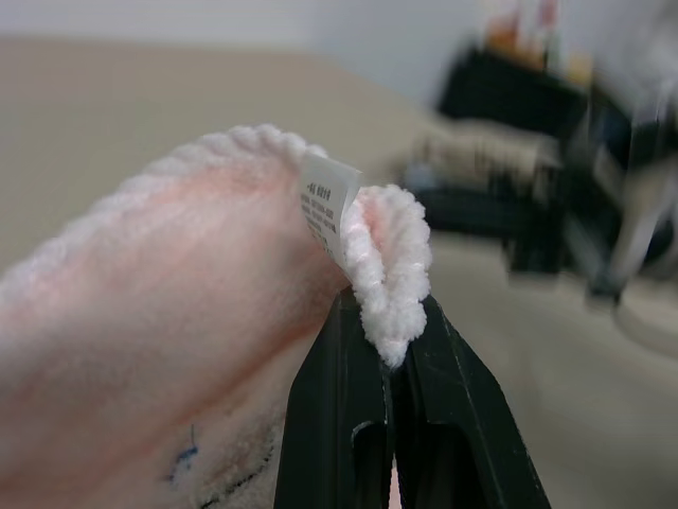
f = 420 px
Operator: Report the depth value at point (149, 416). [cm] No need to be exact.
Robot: 11 centimeters
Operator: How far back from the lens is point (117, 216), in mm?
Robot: 121 millimeters
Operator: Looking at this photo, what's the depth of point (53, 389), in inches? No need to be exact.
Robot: 4 inches
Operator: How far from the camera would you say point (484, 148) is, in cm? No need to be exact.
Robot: 43 centimeters
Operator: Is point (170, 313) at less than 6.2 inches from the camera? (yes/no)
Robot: yes
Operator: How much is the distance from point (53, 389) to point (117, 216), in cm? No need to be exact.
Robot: 5 centimeters
